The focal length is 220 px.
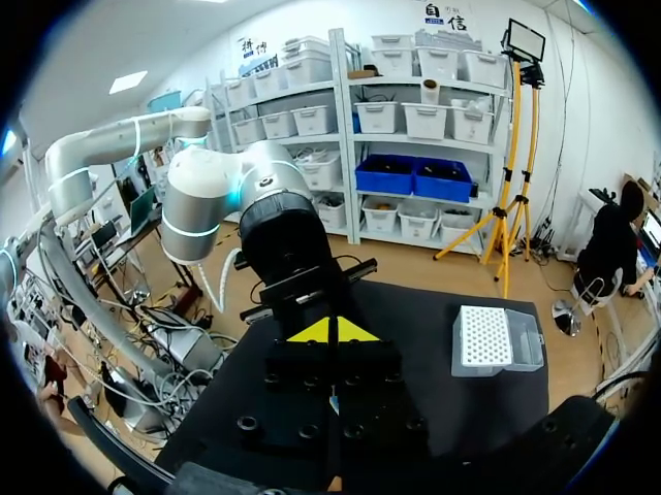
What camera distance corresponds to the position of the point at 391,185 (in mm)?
1465

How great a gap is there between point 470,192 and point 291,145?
178.1 cm

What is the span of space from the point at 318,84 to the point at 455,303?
157.0cm

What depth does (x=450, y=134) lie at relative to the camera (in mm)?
1238

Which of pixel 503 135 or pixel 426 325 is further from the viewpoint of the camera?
pixel 503 135

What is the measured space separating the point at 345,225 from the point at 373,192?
49.3cm

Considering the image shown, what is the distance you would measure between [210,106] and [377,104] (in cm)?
167.2

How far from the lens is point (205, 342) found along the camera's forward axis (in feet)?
2.965

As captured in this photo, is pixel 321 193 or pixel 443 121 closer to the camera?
pixel 443 121

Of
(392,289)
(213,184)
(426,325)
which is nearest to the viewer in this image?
(213,184)

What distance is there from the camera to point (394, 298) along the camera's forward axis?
482 mm

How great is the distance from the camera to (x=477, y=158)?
1545 mm

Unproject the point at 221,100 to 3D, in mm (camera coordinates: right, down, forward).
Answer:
(-1150, -1426, 1652)

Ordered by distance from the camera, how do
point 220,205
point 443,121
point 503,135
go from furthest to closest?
point 503,135 > point 443,121 > point 220,205

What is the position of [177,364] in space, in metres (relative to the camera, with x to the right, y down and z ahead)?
(-0.839, 0.660, 0.789)

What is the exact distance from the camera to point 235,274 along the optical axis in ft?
5.820

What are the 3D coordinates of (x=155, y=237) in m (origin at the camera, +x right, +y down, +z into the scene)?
(-2.759, -0.048, 2.514)

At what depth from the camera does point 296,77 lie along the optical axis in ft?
4.241

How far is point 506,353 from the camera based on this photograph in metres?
0.250

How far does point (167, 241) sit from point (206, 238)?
6.4 centimetres

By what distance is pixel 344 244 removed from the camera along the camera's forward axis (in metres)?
1.982

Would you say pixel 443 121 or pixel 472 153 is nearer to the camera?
pixel 443 121

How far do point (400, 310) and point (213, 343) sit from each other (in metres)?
1.046
